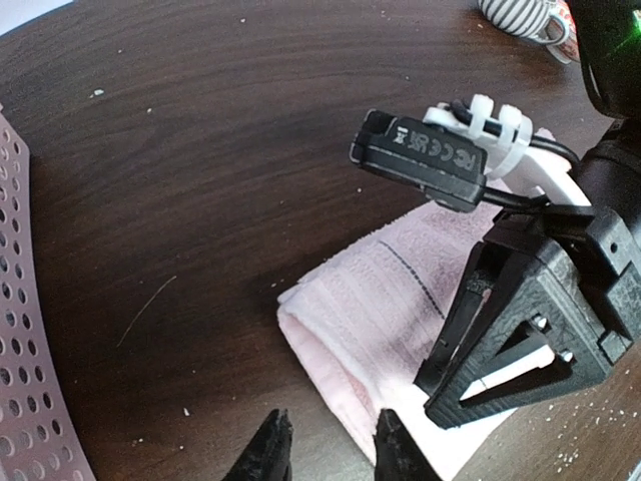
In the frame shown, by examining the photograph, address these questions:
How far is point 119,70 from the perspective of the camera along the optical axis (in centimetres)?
20.9

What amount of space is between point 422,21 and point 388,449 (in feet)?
1.242

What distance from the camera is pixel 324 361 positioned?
169 millimetres

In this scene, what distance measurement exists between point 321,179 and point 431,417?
6.04 inches

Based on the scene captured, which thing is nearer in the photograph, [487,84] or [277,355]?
[277,355]

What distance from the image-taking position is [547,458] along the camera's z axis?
0.631 ft

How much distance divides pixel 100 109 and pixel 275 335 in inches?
8.18

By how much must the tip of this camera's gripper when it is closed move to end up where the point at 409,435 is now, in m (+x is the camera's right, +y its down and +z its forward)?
(0.019, -0.006, -0.018)

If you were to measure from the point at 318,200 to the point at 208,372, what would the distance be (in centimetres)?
12.2

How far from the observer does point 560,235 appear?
106mm

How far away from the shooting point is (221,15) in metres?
0.244

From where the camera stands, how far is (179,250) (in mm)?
184

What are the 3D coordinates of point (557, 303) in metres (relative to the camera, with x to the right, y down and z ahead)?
(0.078, 0.018, 0.096)

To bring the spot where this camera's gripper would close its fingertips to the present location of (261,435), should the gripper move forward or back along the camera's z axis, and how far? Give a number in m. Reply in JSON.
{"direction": "back", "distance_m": 0.018}

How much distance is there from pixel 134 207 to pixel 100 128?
0.075m

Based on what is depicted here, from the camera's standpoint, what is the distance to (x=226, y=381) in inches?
6.71

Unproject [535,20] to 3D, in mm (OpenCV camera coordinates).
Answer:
(245, -272, 284)

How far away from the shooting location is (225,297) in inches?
7.20

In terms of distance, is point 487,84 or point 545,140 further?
point 487,84

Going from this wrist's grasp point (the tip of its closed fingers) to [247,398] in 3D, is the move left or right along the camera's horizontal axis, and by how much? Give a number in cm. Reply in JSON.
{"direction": "left", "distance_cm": 4.6}

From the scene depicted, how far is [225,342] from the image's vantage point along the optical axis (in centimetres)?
17.6

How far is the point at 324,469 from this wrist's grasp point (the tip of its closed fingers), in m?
0.103

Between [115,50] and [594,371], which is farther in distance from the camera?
[115,50]

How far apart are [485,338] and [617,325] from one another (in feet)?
0.168

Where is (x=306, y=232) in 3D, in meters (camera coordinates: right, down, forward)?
(-0.013, -0.011, 0.203)

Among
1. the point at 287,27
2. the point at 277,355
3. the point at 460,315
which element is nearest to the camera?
the point at 460,315

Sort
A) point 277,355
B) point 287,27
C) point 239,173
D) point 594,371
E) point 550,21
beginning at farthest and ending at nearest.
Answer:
point 550,21
point 287,27
point 239,173
point 277,355
point 594,371
